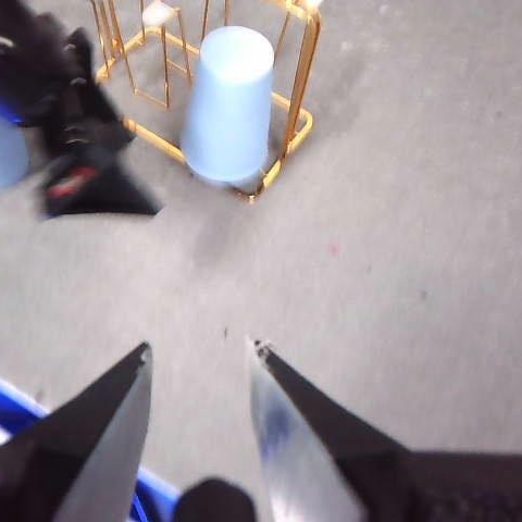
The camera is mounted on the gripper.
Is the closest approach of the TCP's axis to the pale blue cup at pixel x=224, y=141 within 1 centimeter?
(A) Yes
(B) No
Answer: B
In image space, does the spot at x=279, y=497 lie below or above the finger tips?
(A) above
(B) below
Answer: B
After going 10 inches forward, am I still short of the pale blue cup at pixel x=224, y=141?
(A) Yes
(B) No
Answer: A
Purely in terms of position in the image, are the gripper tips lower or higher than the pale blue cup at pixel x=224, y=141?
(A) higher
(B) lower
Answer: B
